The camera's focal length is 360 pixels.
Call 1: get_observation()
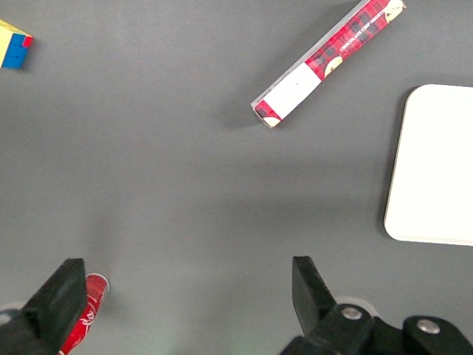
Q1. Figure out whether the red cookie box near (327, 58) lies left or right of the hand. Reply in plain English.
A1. I'd say right.

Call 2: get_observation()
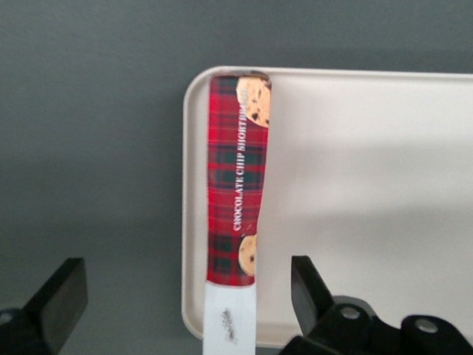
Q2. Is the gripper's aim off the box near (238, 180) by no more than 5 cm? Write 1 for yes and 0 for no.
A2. 1

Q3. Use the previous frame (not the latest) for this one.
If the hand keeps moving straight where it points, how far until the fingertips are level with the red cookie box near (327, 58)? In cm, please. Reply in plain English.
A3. Close to 32 cm.

